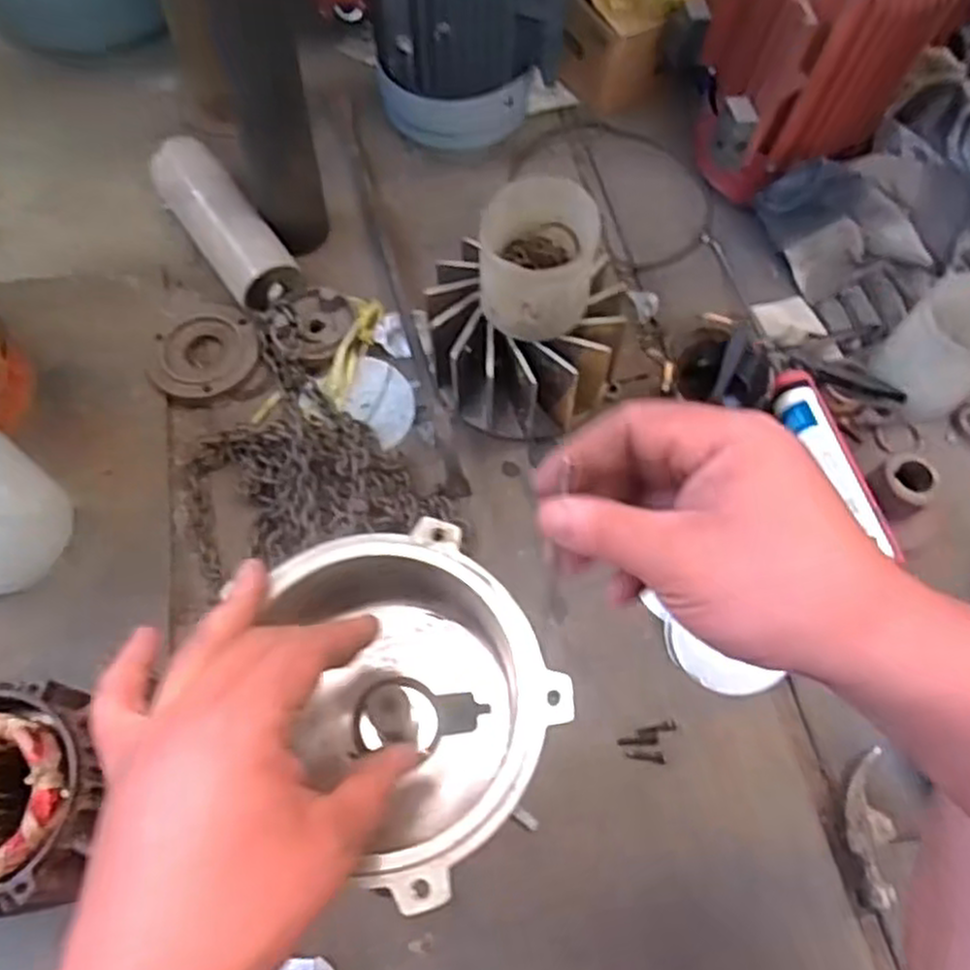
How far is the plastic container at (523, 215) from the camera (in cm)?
77.6
